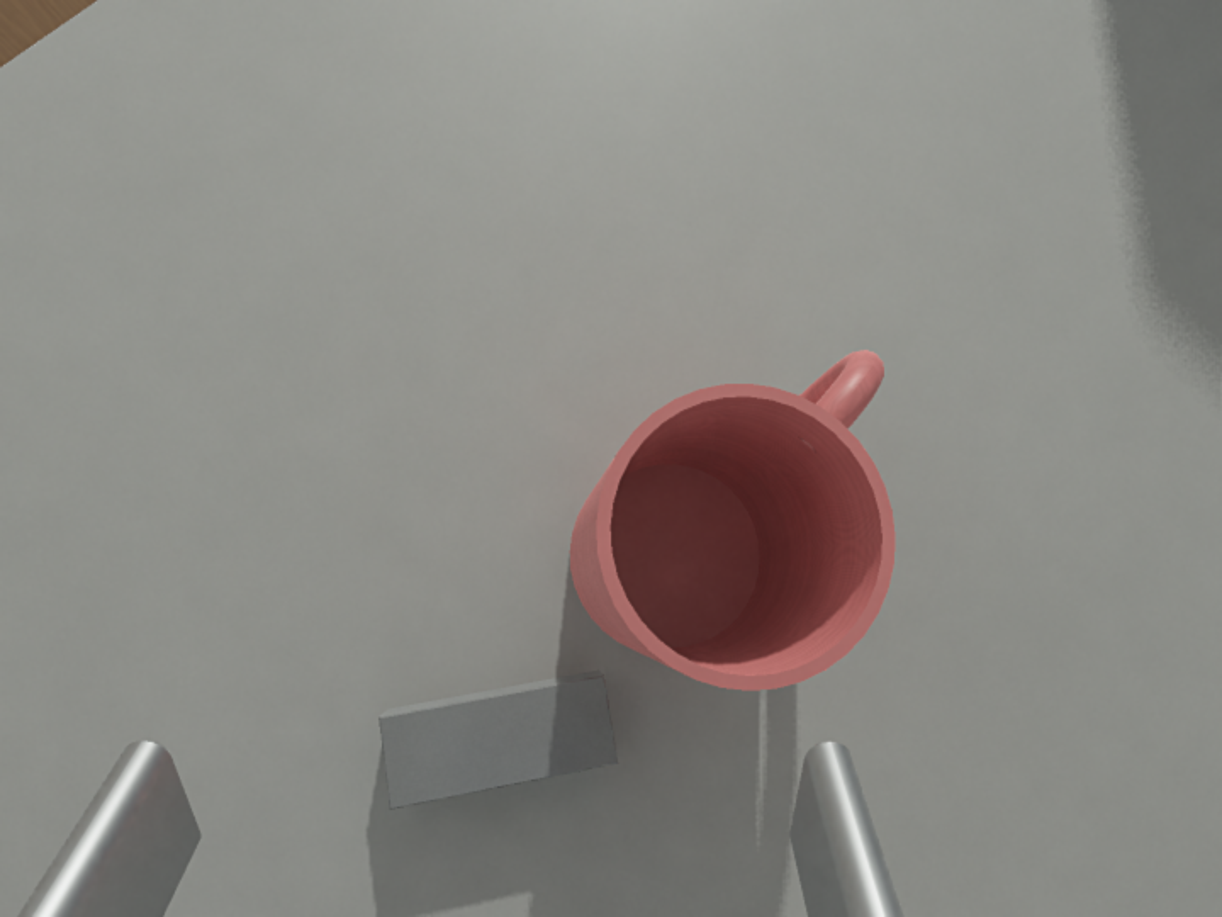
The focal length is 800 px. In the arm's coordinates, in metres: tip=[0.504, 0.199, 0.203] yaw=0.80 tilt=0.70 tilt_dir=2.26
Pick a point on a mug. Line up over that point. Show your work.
Mug: at (742, 532)
Spot straight below the gripper: (509, 685)
Offset right in the image ≈ 0.076 m
Offset up in the image ≈ 0.049 m
Image right, in the arm's axes = (cos(yaw), sin(yaw)) = (cos(0.80), sin(0.80)) = (0.697, 0.717)
Image up, in the arm's axes = (-sin(yaw), cos(yaw)) = (-0.717, 0.697)
Move = offset right × image right + offset up × image up = 0.076 × (0.697, 0.717) + 0.049 × (-0.717, 0.697) = (0.018, 0.089) m
New position = tip + move = (0.504, 0.199) + (0.018, 0.089) = (0.522, 0.288) m
Distance to move = √(0.018² + 0.089²) = 0.091 m
Lined up to begin with (within 0.02 m)? 0.091 ≥ 0.02, so no
